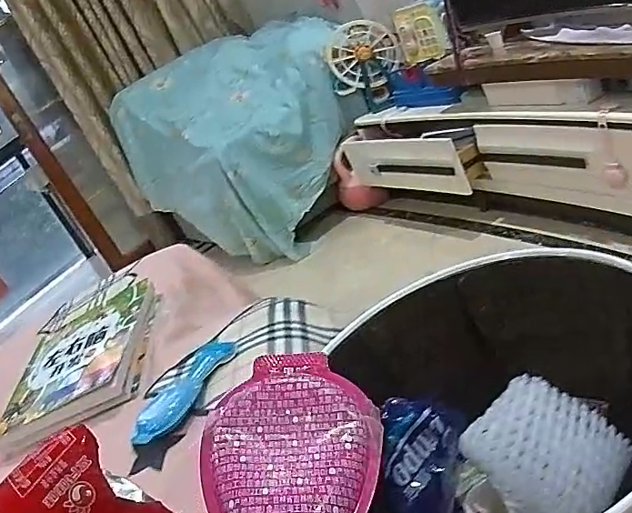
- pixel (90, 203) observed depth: 105.1 inches.
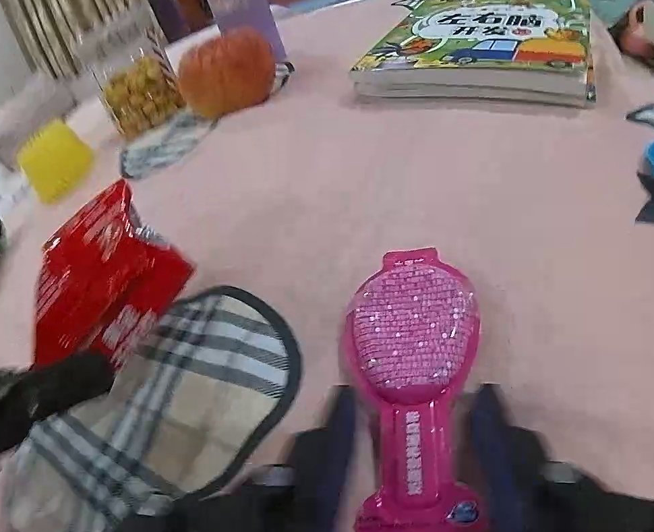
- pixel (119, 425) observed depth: 5.8 inches.
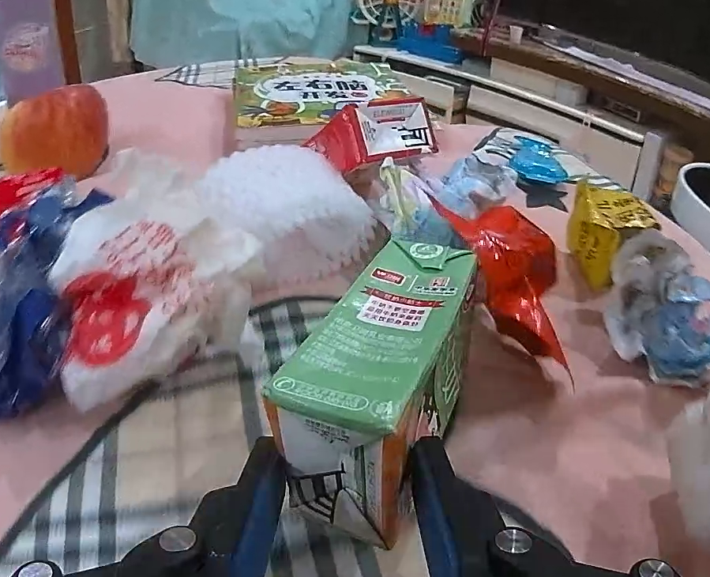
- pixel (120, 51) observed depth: 79.4 inches.
